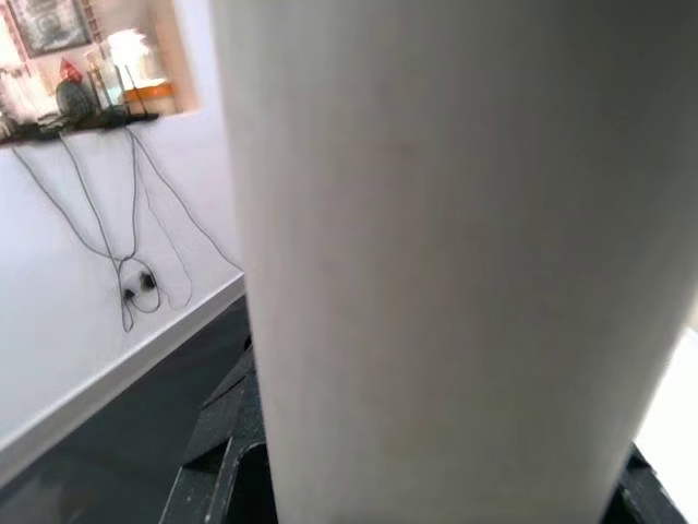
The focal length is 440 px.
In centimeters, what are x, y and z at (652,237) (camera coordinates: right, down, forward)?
(2.9, -0.2, 4.2)

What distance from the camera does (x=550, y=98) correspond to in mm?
38

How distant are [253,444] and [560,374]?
0.139 ft

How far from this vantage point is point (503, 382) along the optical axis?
0.047 m

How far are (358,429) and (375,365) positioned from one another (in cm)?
1.1

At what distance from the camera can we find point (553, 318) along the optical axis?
43mm

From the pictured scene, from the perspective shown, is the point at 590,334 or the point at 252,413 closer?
the point at 590,334

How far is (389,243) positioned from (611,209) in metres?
0.021

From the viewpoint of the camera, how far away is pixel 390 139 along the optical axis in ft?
0.131

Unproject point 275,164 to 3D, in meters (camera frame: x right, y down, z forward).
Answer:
(-0.007, -0.009, 0.045)

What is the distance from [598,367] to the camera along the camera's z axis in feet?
0.156

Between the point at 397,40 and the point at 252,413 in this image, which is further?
the point at 252,413

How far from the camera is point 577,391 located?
0.048 m

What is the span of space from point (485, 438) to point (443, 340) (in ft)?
0.051

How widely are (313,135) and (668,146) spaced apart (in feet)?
0.105

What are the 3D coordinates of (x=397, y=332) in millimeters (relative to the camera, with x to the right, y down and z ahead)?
(5, 8, 46)

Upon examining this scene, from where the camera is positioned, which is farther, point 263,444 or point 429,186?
point 263,444

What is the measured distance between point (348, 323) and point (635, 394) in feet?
0.121

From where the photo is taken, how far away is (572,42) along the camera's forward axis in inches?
1.43

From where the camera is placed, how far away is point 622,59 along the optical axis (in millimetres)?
37

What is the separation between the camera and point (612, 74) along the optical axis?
3.7 centimetres
